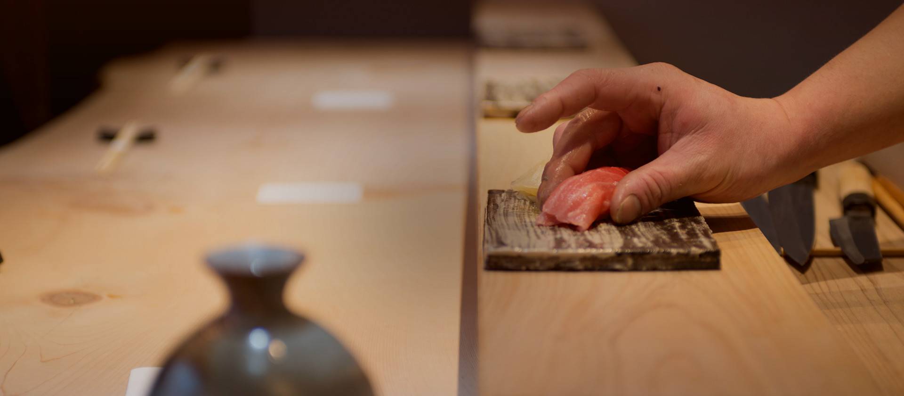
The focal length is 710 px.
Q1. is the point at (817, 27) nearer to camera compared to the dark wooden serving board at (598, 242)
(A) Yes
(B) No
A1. B

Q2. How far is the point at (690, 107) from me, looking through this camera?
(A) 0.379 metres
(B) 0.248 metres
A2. A

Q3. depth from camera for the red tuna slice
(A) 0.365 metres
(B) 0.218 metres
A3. A

